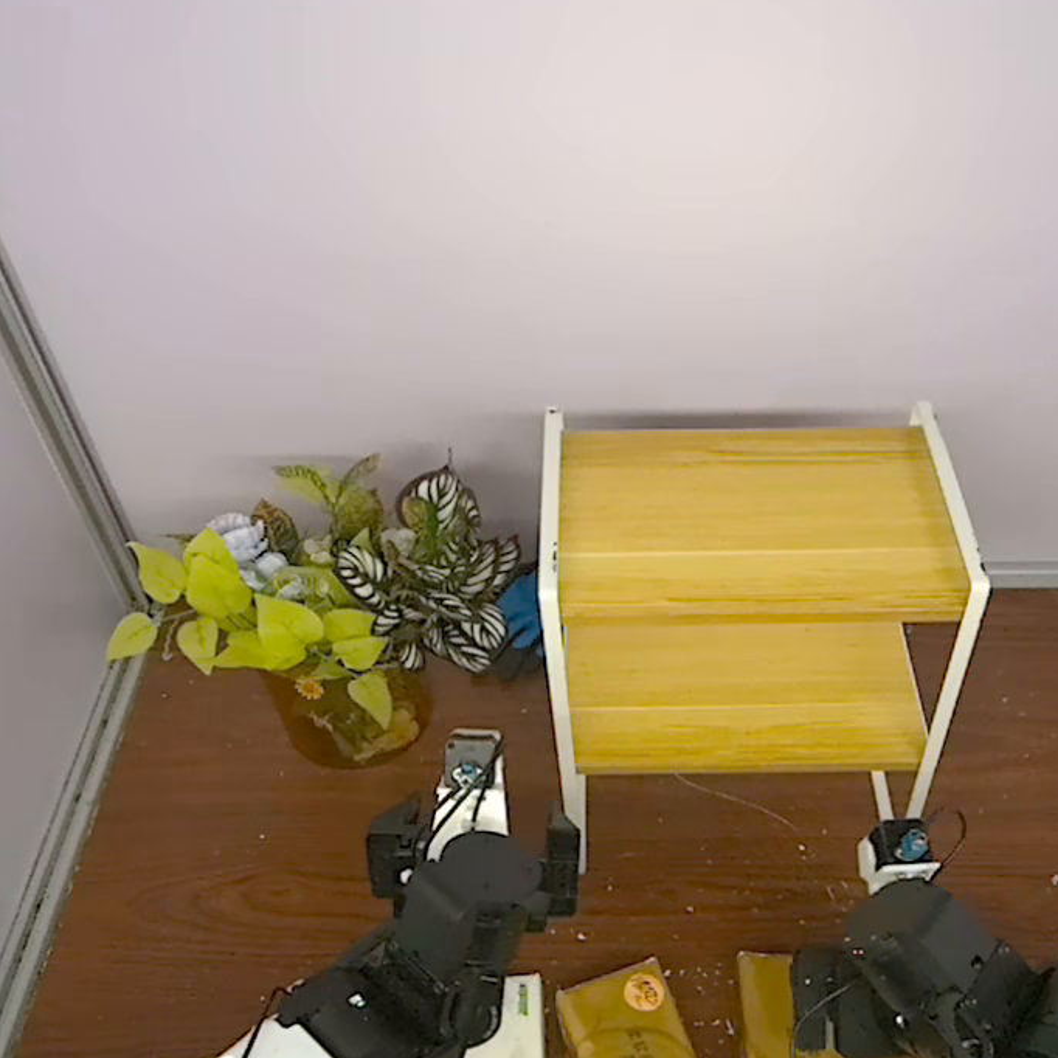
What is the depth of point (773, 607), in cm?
75.1
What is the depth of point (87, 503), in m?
1.153
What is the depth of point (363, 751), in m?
1.076
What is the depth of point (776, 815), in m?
1.043
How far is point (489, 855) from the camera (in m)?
0.627
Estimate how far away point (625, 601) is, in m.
0.761
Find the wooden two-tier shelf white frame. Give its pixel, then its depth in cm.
(739, 604), 76.4 cm
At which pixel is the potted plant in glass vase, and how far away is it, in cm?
(348, 588), 85.0 cm
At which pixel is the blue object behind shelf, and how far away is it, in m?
(525, 629), 1.154 m
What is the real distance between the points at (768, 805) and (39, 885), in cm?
68.9
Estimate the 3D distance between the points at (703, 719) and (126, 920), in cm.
53.5
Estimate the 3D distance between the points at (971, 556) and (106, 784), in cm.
82.6
